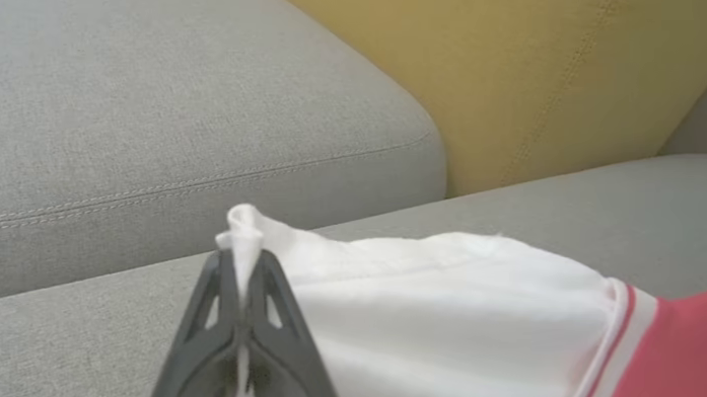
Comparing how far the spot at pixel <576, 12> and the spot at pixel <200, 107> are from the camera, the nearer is the spot at pixel <200, 107>.
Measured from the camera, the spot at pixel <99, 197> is 34.7 cm away.
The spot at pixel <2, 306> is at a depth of 23.5 cm.
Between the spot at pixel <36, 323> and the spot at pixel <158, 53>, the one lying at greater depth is the spot at pixel <158, 53>.
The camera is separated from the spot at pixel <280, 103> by 48.1 cm.
